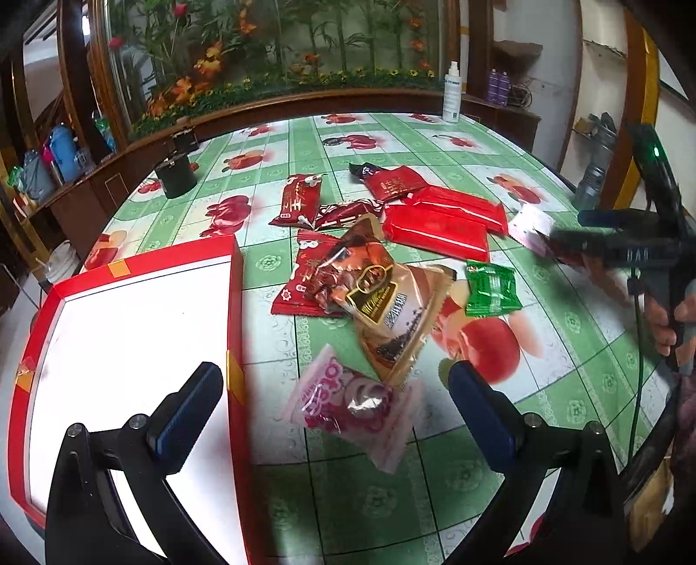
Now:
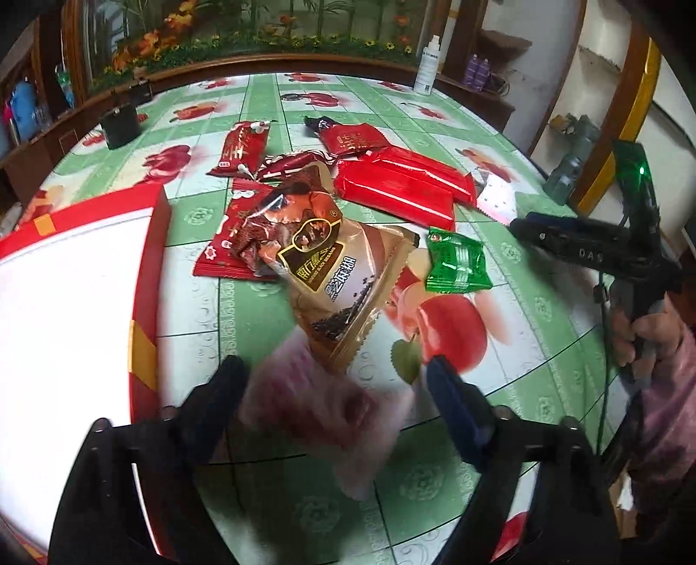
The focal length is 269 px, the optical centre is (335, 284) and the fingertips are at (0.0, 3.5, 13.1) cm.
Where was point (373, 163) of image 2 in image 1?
[414, 206]
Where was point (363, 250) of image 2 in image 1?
[411, 287]
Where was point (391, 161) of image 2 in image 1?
[429, 201]
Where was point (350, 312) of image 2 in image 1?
[404, 337]
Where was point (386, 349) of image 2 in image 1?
[434, 366]
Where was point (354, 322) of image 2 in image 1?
[407, 345]
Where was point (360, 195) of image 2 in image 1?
[406, 238]
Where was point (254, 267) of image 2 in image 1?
[325, 306]
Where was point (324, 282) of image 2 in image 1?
[383, 315]
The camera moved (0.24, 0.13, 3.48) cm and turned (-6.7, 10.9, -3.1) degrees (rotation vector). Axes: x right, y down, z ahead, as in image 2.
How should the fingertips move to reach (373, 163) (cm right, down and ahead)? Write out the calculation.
Same point in image 1: (414, 206)
Lens distortion: too large to triangulate
Depth by eye ~ 21.8 cm
Right of the camera ~ 3.4 cm
Down from the camera ~ -10.7 cm
Offset = (right, down, depth) - fingertips = (3.4, -10.7, 21.8) - (0.0, 3.5, 13.1) = (3.4, -14.2, 8.7) cm
Between the fingers? no
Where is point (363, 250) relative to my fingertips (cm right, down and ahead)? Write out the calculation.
Same point in image 1: (411, 287)
Lens distortion: small
Corrected for the turn = (411, 287) rotated by (6.7, -10.9, 3.1) degrees = (359, 258)
Shift in y = 258 - 250 = 8 px, too small to triangulate
Depth by eye ~ 13.1 cm
Right of the camera = (x - centre x) * depth / focal length = (363 - 335) * 13.1 / 269 = 1.4 cm
Down from the camera = (y - centre y) * depth / focal length = (250 - 284) * 13.1 / 269 = -1.7 cm
Offset = (right, down, depth) - fingertips = (1.4, -1.7, 13.1) - (0.0, 3.5, 13.1) = (1.4, -5.2, 0.0) cm
Between the fingers? no
